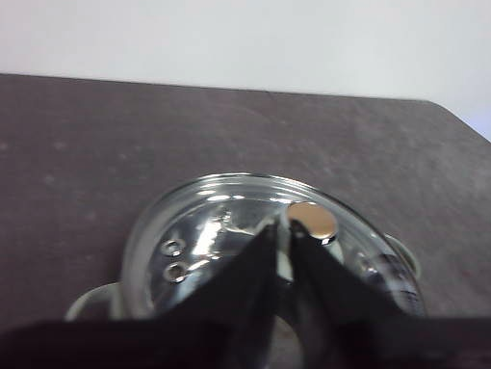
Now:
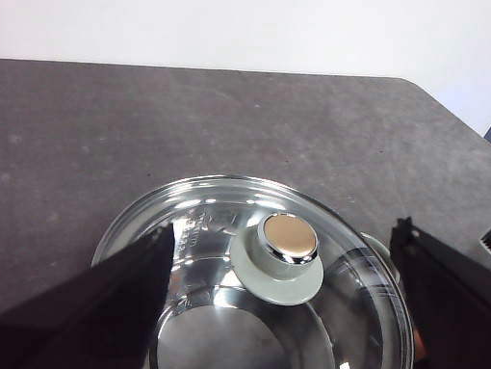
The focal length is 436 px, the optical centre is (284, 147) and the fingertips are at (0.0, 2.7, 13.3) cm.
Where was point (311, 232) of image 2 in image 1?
[331, 218]
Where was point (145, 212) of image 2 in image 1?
[176, 204]
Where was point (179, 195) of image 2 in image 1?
[207, 190]
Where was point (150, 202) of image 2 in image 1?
[181, 195]
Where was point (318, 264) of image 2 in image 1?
[337, 250]
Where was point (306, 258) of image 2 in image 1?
[326, 240]
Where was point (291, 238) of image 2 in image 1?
[312, 222]
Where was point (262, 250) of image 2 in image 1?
[284, 233]
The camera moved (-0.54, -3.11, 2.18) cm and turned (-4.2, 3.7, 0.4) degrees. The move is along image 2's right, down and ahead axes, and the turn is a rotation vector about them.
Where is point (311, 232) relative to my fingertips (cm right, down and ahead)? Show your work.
In image 1: (331, 218)
Lens distortion: small
Corrected for the turn = (331, 218) rotated by (4.2, -3.7, -0.4) degrees = (303, 185)
Disparity in y = 185 - 232 = -47 px
Pixels from centre = 185 - 147 = 38 px
Depth = (focal length * move down - pixels from centre * move ahead) / disparity = (436 * (-3.11) - 38 * 2.18) / (-47) = (-1355.96 - 82.84) / (-47) = -1438.8 / (-47) = 30.6 cm
Right of the camera = (x - centre x) * depth / focal length = (311 - 284) * 30.6 / 436 = 1.9 cm
Down from the camera = (y - centre y) * depth / focal length = (232 - 147) * 30.6 / 436 = 6.0 cm
From the fingertips = (right, down, depth) - fingertips = (1.9, 6.0, 30.6) - (0.0, 2.7, 13.3) = (1.9, 3.3, 17.3) cm
Between the fingers? no
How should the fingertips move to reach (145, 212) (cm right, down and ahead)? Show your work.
In image 1: (176, 204)
Lens distortion: small
Corrected for the turn = (176, 204) rotated by (4.2, -3.7, -0.4) degrees = (147, 173)
Disparity in y = 173 - 212 = -39 px
Pixels from centre = 173 - 147 = 26 px
Depth = (focal length * move down - pixels from centre * move ahead) / disparity = (436 * (-3.11) - 26 * 2.18) / (-39) = (-1355.96 - 56.68) / (-39) = -1412.64 / (-39) = 36.2 cm
Right of the camera = (x - centre x) * depth / focal length = (145 - 284) * 36.2 / 436 = -11.5 cm
Down from the camera = (y - centre y) * depth / focal length = (212 - 147) * 36.2 / 436 = 5.4 cm
From the fingertips = (right, down, depth) - fingertips = (-11.5, 5.4, 36.2) - (0.0, 2.7, 13.3) = (-11.5, 2.7, 22.9) cm
Between the fingers? no
